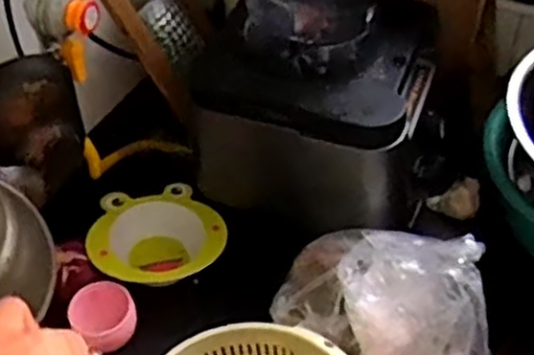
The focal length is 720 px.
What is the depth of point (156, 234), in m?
0.788
